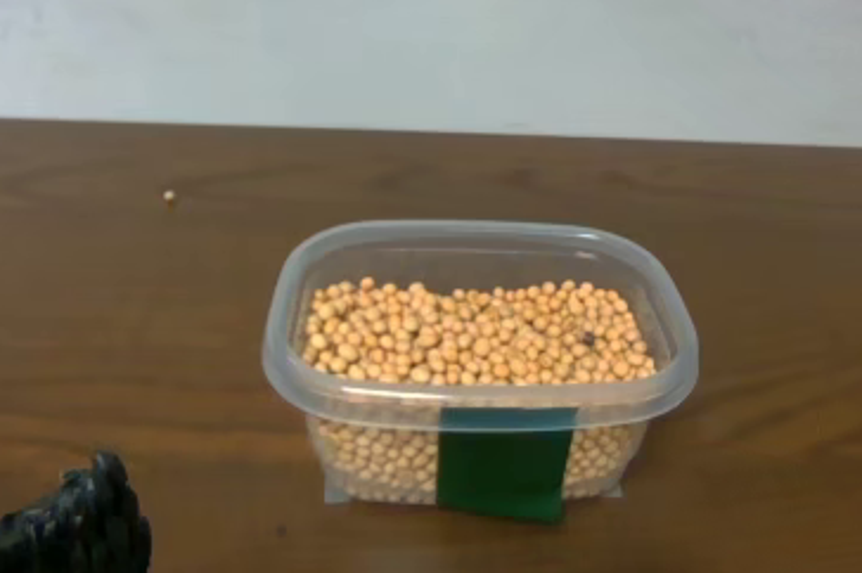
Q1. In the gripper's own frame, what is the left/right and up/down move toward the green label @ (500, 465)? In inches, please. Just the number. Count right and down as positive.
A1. [-0.1, 4.2]

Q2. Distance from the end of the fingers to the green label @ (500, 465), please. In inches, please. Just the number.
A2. 7.0

